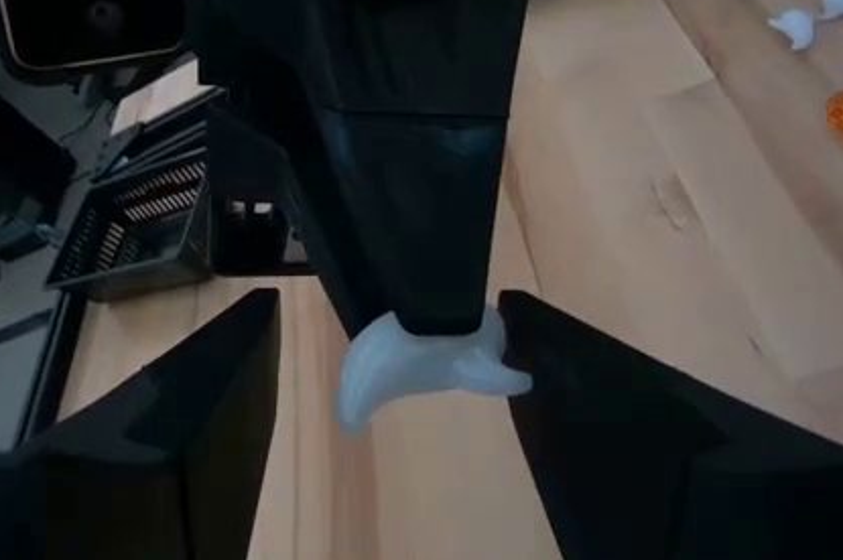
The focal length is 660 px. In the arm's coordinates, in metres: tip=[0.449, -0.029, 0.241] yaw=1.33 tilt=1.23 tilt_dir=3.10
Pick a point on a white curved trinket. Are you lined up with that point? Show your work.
White curved trinket: at (431, 376)
Going straight down, the gripper lands at: (404, 323)
Gap right in the picture ≈ 0.006 m
Gap up in the picture ≈ -0.016 m
Picture right, in the arm's axes = (cos(yaw), sin(yaw)) = (cos(1.33), sin(1.33)) = (0.238, 0.971)
Picture up, in the arm's axes = (-sin(yaw), cos(yaw)) = (-0.971, 0.238)
Move = gap right * picture right + gap up * picture up = 0.006 * (0.238, 0.971) + (-0.016) * (-0.971, 0.238) = (0.017, 0.002) m
Goal = tip + move = (0.449, -0.029) + (0.017, 0.002) = (0.466, -0.027) m
Length of the move = sqrt(0.017^2 + 0.002^2) = 0.017 m
Lined up (within 0.02 m)? 0.017 < 0.02, so yes
